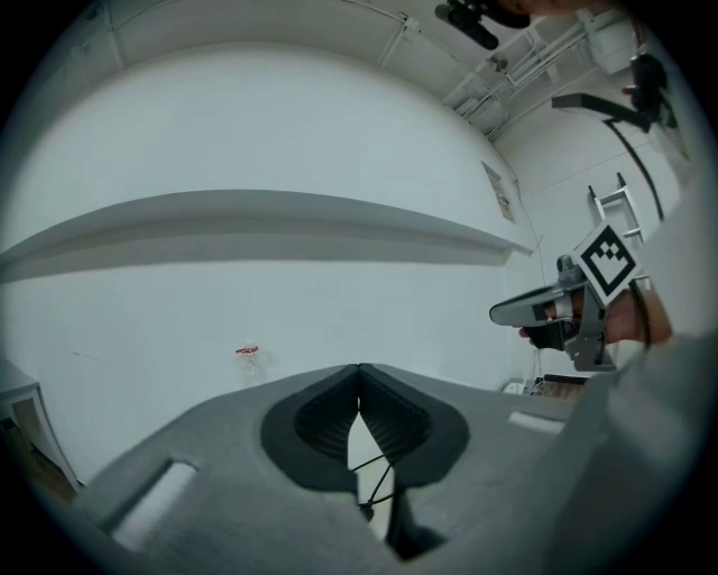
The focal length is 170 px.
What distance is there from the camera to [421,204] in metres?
0.613

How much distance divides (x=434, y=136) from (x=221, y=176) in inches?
46.12

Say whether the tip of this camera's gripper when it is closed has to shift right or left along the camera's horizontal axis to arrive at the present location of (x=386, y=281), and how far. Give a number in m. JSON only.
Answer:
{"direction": "right", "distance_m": 0.099}

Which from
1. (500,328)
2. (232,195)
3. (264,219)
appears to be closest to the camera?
(232,195)

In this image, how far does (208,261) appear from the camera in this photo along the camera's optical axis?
0.429m

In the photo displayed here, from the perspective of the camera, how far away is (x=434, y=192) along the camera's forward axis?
670 millimetres

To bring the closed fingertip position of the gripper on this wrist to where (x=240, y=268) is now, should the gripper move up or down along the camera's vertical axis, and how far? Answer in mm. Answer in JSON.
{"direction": "up", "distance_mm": 107}

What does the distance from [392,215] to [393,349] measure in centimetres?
52.4

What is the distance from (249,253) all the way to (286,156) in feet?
1.067

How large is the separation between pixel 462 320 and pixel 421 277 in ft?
1.243

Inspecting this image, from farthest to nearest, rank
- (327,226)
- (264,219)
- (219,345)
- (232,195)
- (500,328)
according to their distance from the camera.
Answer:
(500,328) > (327,226) > (264,219) > (219,345) > (232,195)

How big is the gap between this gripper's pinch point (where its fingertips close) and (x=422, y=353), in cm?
69.8

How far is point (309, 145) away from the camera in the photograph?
456 mm

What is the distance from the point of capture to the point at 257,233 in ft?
1.650

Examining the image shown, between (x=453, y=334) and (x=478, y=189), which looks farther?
(x=478, y=189)

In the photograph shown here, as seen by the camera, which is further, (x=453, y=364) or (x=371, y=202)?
(x=453, y=364)

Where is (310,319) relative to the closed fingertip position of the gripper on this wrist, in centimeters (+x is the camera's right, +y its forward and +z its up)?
(-17.1, 42.8, -5.7)

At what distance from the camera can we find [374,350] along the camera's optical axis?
61.2cm

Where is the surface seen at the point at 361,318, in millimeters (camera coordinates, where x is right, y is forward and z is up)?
(7, 611, -119)

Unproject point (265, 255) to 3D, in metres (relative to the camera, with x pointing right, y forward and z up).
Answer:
(-0.308, 0.507, 0.099)

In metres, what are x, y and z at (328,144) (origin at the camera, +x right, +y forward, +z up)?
(-0.110, 0.486, 0.495)

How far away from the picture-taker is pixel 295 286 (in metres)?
0.534

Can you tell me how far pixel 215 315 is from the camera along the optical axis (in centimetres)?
42.2

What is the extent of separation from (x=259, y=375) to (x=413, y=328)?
605 mm

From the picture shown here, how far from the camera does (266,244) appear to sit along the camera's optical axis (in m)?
0.512

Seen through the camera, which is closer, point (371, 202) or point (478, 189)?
point (371, 202)

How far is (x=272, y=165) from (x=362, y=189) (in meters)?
0.289
